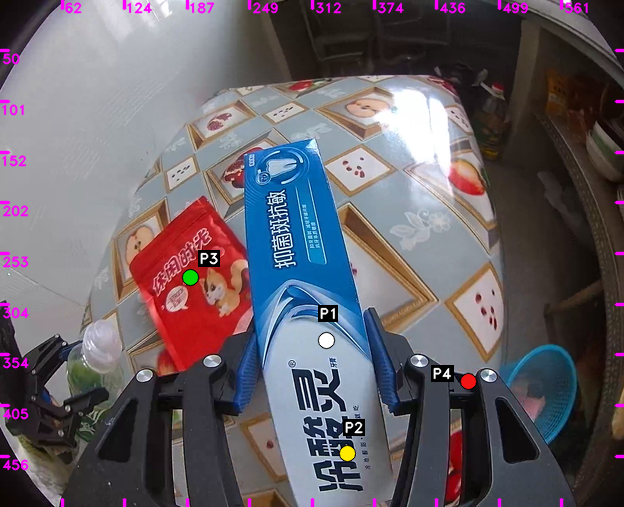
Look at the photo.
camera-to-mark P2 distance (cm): 6.9
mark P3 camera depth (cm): 22.8
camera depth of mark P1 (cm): 8.8
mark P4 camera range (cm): 6.3
